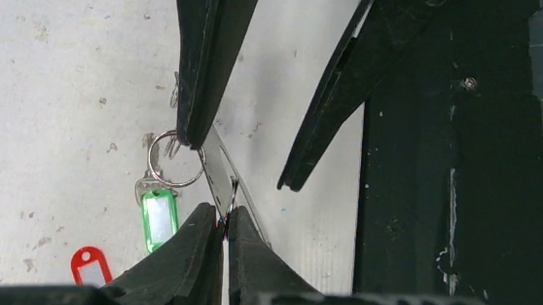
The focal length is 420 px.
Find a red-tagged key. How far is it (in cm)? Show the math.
Pixel: (90, 269)
Opposite edges: (73, 273), (106, 262)
Apparent span = √((106 - 73)² + (273 - 262)²) = 35 px
Actual span ≈ 2.3 cm
Depth = focal length · actual span / apparent span = 420 · 2.3 / 35 = 27.6 cm
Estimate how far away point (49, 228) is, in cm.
28.5
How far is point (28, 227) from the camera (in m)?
0.285
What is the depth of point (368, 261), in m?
0.287
